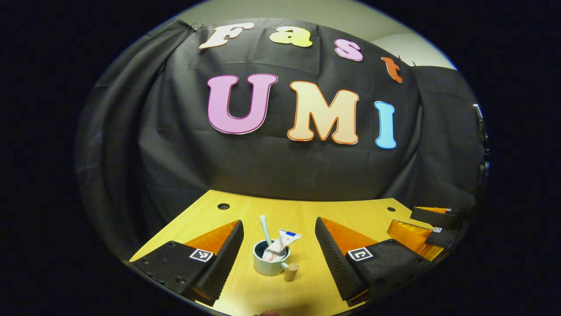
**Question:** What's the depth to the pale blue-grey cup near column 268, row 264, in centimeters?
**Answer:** The camera is 20.6cm from the pale blue-grey cup near column 268, row 264.

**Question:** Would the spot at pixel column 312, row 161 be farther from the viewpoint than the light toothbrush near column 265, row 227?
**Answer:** yep

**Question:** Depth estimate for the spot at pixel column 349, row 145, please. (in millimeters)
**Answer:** Looks like 586mm.

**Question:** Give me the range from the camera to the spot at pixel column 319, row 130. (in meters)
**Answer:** The spot at pixel column 319, row 130 sits about 0.570m away.

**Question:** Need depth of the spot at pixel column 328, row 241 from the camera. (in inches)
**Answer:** About 3.7in from the camera.

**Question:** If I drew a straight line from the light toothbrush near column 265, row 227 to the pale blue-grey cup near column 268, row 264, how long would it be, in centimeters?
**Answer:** Somewhere around 9.6cm.

